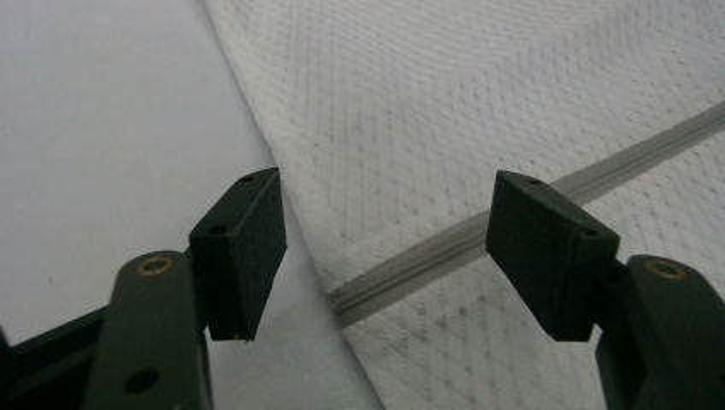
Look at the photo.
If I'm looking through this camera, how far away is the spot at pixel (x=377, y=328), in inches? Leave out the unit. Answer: 4.7
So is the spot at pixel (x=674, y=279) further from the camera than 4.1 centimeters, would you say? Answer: Yes.
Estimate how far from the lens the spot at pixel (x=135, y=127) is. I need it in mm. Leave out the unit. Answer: 159
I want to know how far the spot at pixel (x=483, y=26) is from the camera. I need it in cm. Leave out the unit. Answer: 18.7
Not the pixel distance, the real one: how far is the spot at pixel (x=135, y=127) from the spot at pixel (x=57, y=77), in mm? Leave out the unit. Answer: 48
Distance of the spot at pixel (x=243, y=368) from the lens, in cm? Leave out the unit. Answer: 11.7
